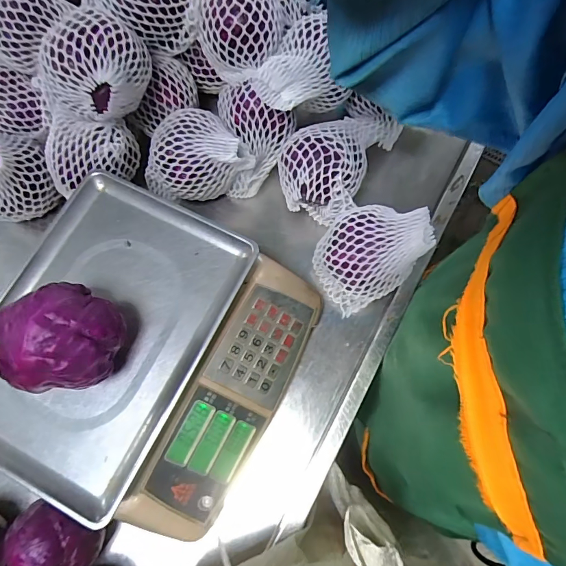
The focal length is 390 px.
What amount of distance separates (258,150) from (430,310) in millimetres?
358

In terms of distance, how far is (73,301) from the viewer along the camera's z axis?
0.38 meters

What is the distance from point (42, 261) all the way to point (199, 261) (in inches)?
7.59

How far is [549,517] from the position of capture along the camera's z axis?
196 mm

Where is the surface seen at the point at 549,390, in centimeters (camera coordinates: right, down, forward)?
(12.6, 5.1, 18.5)

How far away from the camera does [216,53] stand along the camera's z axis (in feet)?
1.75

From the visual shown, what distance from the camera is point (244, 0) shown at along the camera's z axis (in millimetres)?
500

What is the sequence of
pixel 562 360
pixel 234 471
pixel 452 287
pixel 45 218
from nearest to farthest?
pixel 562 360
pixel 452 287
pixel 234 471
pixel 45 218

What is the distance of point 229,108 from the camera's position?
1.828ft

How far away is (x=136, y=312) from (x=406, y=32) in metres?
0.39

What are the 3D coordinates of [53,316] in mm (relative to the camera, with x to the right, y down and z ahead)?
(-215, 31, 366)

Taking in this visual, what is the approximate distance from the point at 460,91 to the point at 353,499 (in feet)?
1.57

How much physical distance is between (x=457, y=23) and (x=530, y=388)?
205 mm

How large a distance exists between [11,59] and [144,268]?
385 millimetres

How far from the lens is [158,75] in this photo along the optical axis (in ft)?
1.83

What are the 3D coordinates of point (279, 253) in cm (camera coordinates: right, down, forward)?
(-0.5, -4.4, 59.6)

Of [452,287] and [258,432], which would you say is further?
[258,432]

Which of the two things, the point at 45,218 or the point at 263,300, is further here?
the point at 45,218

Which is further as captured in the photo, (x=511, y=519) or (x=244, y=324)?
(x=244, y=324)

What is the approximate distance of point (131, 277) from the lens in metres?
0.47

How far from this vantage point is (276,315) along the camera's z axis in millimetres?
499

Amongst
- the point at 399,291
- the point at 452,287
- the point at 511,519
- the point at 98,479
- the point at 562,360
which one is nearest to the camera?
the point at 562,360

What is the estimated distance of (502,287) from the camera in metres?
0.23
